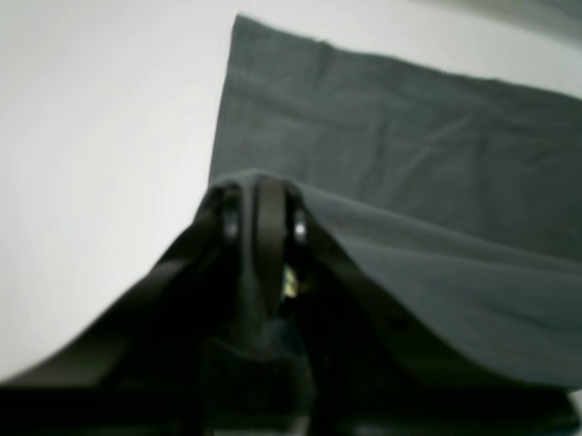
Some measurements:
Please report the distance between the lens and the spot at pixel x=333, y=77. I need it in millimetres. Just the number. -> 270
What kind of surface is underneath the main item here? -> It is resting on a plain, pale whitish surface.
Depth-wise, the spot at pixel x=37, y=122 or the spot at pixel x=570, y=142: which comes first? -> spot at pixel x=37, y=122
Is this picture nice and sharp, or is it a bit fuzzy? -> It is fuzzy, with soft, blurred detail, especially in the dark area near the bottom.
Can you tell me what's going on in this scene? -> A dark grey-green piece of cloth is spread on a pale surface, with part of it folded or bunched over itself. Dark shapes, likely the gripper, reach in from the bottom edge and meet the cloth near its raised fold.
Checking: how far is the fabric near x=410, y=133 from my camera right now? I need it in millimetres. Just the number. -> 273
